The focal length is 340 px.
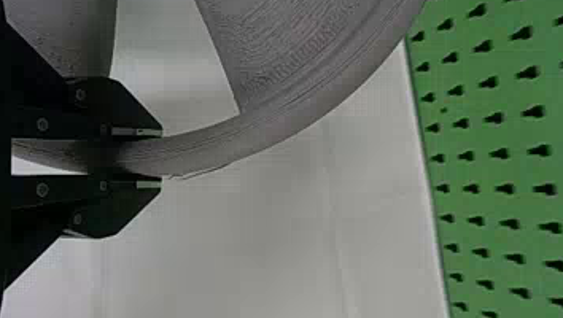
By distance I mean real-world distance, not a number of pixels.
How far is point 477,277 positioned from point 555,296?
0.10m

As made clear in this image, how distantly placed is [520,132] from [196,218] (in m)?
0.42

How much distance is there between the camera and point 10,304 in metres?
0.30

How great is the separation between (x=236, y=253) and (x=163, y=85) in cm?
20.5

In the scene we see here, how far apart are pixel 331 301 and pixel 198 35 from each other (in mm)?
377

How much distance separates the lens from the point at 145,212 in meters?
0.36

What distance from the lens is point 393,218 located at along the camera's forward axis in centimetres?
52.7

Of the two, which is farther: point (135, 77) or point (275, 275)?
point (275, 275)

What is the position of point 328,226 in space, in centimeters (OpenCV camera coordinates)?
(6.4, 9.2, 46.4)

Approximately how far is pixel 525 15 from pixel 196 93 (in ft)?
1.35

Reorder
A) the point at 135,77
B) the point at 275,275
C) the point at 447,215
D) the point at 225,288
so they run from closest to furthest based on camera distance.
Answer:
the point at 135,77 → the point at 225,288 → the point at 275,275 → the point at 447,215

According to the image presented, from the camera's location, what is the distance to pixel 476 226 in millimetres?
506

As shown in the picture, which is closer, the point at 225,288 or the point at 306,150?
the point at 225,288

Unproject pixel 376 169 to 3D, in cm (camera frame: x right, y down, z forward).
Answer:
(14.3, 1.6, 51.4)

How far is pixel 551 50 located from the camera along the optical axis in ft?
1.27

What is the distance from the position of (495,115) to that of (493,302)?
0.930 feet

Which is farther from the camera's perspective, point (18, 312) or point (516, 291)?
point (516, 291)

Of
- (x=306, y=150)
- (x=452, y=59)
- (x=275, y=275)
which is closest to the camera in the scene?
(x=275, y=275)

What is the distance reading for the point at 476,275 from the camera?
0.52 m

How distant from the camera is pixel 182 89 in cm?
38.4

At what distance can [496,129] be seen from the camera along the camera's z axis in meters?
0.46

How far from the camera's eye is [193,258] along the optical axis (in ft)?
1.24

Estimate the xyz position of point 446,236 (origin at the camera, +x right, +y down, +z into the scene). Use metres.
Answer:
(0.274, 0.128, 0.557)
